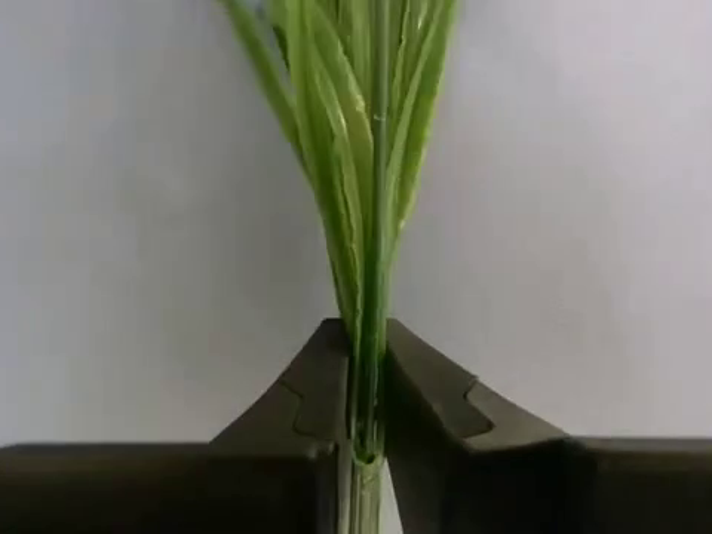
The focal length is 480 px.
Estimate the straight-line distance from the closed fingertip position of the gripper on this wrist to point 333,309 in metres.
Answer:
0.018

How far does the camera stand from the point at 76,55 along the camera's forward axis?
12.2 cm

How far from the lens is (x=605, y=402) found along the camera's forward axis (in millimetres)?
123

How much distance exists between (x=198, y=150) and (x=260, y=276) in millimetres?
37

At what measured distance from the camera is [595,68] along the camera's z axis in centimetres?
12.3

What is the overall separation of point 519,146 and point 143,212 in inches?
3.87

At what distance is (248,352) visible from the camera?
0.405ft

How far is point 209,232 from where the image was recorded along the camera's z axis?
0.123 m

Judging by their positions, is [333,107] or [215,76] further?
[215,76]

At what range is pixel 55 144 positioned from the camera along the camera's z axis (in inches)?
4.84

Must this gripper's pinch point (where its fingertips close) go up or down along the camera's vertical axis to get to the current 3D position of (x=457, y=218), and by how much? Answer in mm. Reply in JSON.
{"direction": "up", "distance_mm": 29}

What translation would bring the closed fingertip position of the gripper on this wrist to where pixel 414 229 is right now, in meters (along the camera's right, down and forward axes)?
(0.011, -0.027, 0.013)

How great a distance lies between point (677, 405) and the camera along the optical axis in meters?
0.123

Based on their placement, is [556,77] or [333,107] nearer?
[333,107]

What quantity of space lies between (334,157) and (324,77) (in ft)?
0.054

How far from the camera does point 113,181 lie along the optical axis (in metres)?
0.123

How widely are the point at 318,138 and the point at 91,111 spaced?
68mm

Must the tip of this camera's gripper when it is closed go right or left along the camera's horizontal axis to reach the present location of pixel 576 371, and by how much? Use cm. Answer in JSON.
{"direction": "right", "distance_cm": 5.1}

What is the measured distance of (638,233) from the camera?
0.404 ft

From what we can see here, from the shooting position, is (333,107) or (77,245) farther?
(77,245)

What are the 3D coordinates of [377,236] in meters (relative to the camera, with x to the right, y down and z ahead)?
(0.004, -0.006, 0.099)

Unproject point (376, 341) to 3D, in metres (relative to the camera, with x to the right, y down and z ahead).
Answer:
(0.004, 0.015, 0.095)

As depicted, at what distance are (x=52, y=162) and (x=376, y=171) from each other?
0.089 m

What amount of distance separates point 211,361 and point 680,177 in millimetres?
126

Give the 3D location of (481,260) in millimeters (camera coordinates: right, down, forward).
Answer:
(31, -2, 123)
